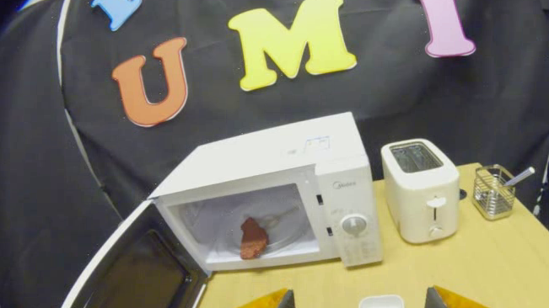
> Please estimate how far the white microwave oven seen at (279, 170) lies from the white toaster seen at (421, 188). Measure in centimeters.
Roughly 25.4 cm in a straight line.
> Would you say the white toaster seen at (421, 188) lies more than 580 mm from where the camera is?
no
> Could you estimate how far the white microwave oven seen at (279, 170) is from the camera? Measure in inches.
Maybe 17.0 in.
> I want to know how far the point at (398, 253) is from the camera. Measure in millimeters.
It's 474 mm away.
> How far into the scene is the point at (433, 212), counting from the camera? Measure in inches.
It's about 17.1 in away.
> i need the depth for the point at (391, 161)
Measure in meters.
That's 0.546 m.
